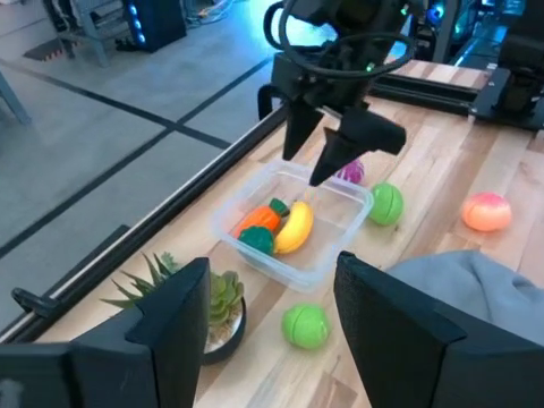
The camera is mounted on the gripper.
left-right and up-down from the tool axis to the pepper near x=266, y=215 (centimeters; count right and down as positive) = [3.2, 13.3]
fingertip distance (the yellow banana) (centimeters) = 39.9
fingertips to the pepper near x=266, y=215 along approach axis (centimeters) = 39.0
